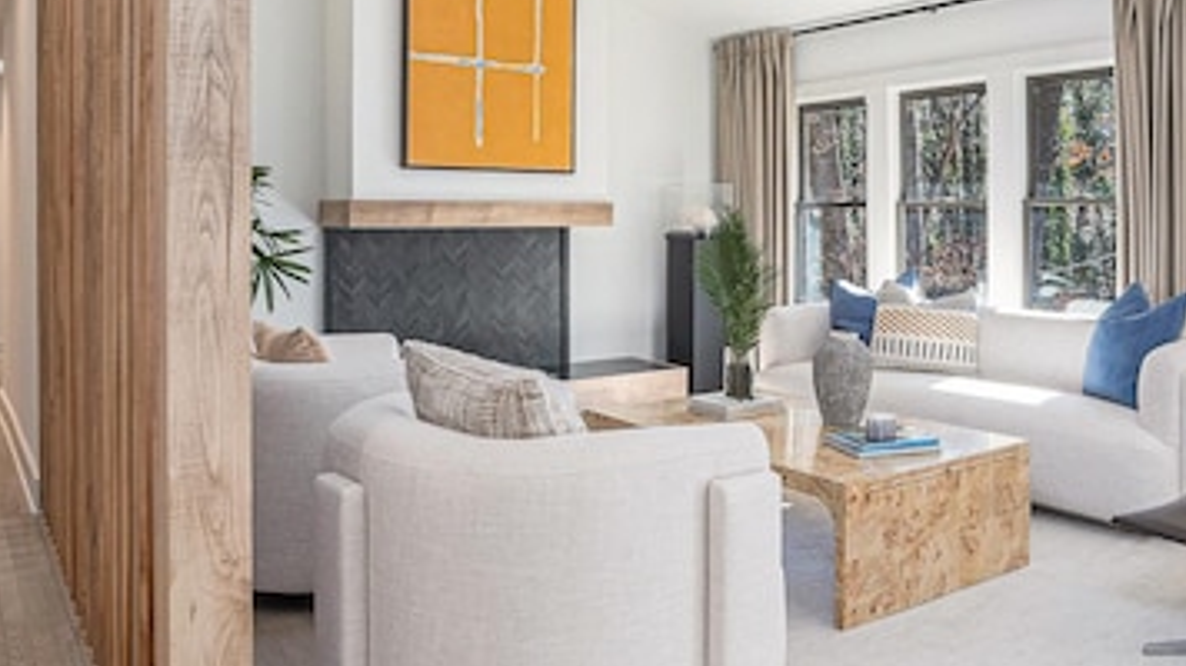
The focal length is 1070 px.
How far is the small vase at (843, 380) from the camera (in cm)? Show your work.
Edge pixels: (843, 332), (843, 432)
Physical size ~ 35.6 cm
Size in pixels = 432 - 332 = 100 px
Distance from the camera = focal length * physical size / size in pixels = 1070 * 35.6 / 100 = 380.9 cm
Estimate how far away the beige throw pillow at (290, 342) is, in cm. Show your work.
Edge pixels: (251, 347), (329, 352)
Physical size ~ 25.2 cm
Size in pixels = sqrt((329 - 251)**2 + (352 - 347)**2) = 78 px
Distance from the camera = focal length * physical size / size in pixels = 1070 * 25.2 / 78 = 345.7 cm
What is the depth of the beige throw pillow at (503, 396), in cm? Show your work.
Edge pixels: (405, 378), (584, 423)
Physical size ~ 39.9 cm
Size in pixels = sqrt((584 - 405)**2 + (423 - 378)**2) = 185 px
Distance from the camera = focal length * physical size / size in pixels = 1070 * 39.9 / 185 = 230.8 cm
